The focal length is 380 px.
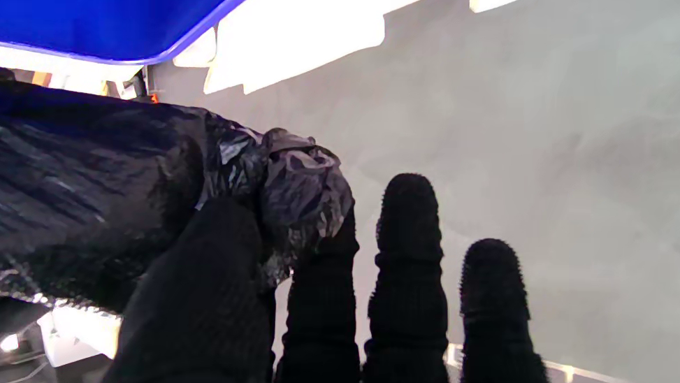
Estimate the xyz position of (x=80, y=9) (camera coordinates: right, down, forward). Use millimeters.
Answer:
(-164, -115, 238)

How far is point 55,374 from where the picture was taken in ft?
13.138

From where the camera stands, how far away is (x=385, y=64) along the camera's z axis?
1.904ft

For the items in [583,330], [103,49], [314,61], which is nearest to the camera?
[103,49]

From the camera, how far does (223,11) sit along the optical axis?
21.6cm

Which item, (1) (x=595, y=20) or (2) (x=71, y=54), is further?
(1) (x=595, y=20)

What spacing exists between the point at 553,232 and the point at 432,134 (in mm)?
195

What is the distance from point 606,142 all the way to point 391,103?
0.877 ft

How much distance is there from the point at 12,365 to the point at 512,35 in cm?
574.8

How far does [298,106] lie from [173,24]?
44.3 centimetres

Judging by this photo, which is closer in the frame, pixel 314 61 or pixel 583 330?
pixel 583 330

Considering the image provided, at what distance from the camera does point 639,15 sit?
16.53 inches

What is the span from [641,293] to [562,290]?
70 mm

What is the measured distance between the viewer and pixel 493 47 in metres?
0.500

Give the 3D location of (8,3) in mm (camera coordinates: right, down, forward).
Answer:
(-189, -107, 211)

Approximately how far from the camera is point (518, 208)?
0.480 m

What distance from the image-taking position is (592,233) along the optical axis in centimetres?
42.9

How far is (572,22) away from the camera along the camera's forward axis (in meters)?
0.455

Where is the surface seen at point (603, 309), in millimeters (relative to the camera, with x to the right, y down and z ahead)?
(279, 126, 414)

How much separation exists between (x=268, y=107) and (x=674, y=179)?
0.599 meters

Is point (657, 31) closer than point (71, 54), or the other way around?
point (71, 54)

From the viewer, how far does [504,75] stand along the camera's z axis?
493 millimetres

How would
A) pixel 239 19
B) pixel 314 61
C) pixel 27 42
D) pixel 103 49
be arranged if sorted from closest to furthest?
pixel 27 42, pixel 103 49, pixel 314 61, pixel 239 19
